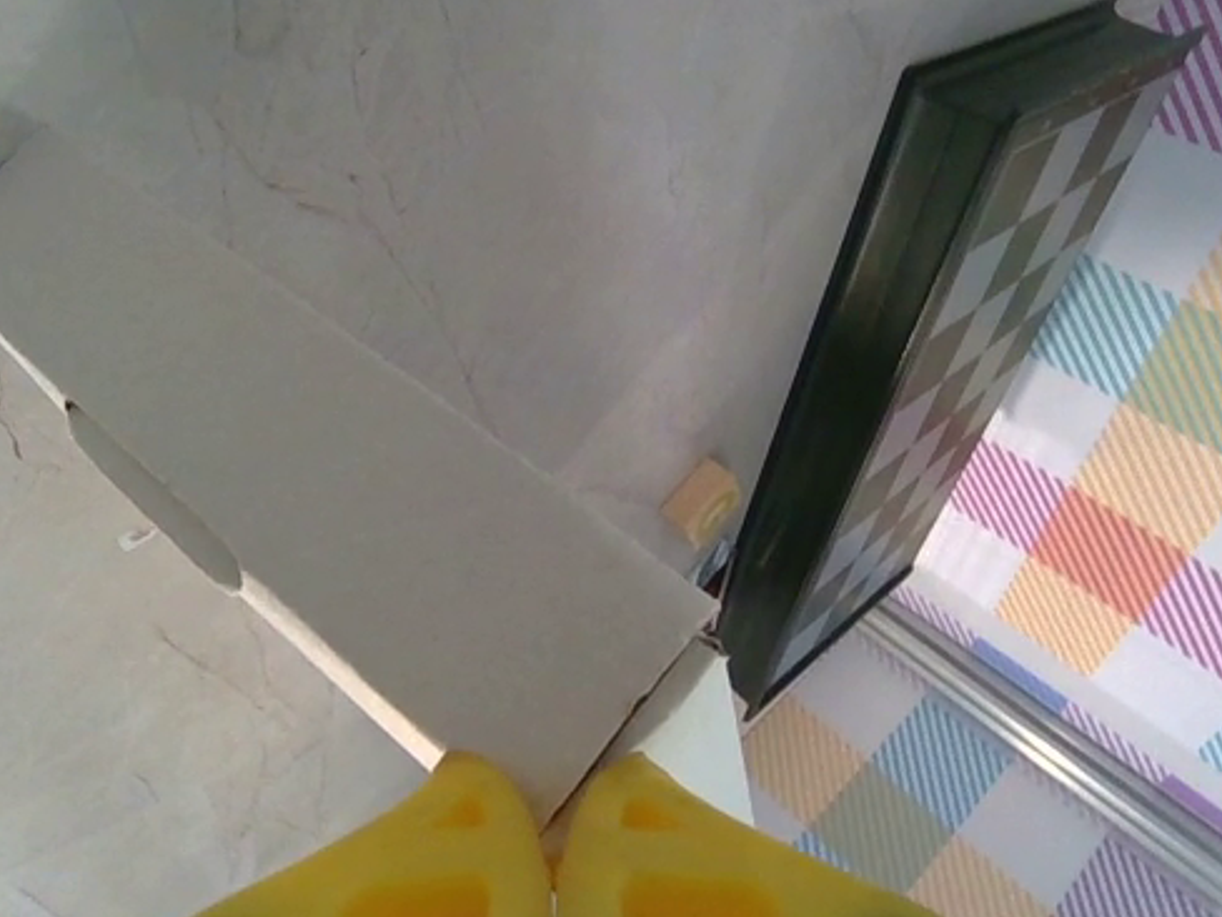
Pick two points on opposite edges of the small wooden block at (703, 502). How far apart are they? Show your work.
Real span ~ 3.2 cm
Edge pixels: (677, 529), (732, 474)
Span in the image = sqrt((732 - 677)**2 + (529 - 474)**2) = 78 px
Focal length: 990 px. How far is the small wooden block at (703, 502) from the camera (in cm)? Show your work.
Depth = focal length * real span / span in the image = 990 * 3.2 / 78 = 40.6 cm
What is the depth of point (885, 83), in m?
0.33
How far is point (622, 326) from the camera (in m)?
0.30
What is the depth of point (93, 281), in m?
0.13
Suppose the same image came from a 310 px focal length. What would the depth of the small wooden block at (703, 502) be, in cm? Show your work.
Depth = focal length * real span / span in the image = 310 * 3.2 / 78 = 12.7 cm
